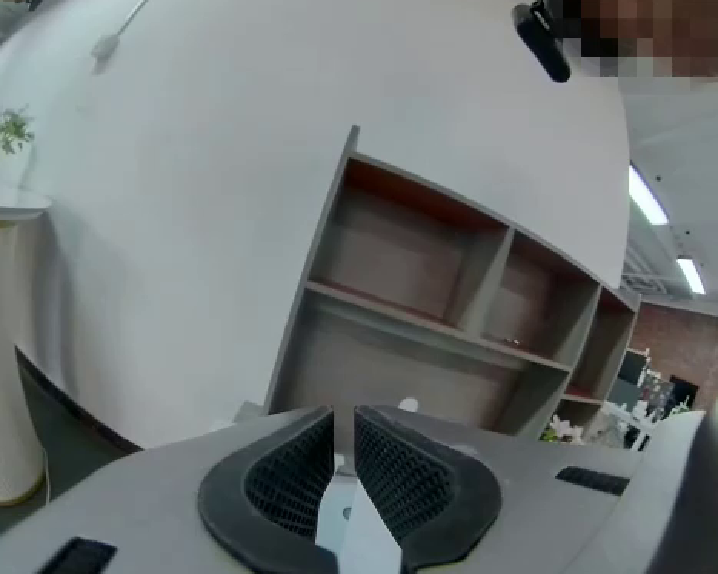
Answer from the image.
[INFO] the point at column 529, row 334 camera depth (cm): 55
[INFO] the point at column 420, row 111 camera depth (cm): 47
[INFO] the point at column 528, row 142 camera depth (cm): 51
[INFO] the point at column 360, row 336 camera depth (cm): 49
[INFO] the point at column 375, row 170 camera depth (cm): 36
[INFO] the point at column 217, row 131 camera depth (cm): 42
